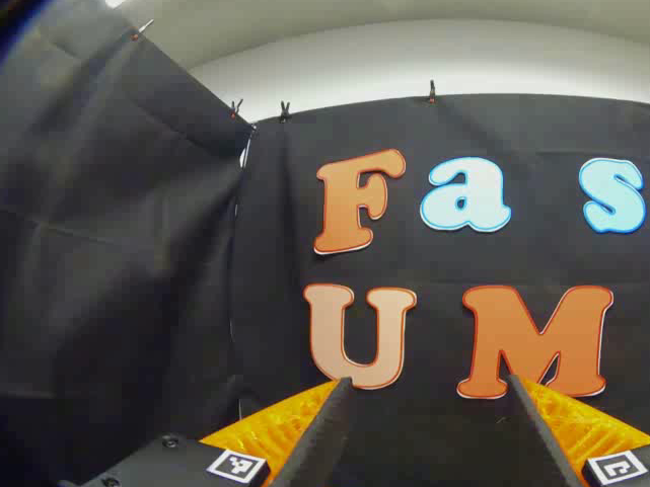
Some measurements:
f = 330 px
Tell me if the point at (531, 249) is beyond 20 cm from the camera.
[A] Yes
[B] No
[A]
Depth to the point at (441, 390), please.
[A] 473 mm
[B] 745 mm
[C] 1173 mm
[A]
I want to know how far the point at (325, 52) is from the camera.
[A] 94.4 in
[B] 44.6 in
[B]
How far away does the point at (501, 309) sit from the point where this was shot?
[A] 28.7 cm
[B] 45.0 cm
[B]
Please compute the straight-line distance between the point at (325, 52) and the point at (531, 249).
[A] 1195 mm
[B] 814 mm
[A]
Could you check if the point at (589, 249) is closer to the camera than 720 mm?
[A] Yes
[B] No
[A]
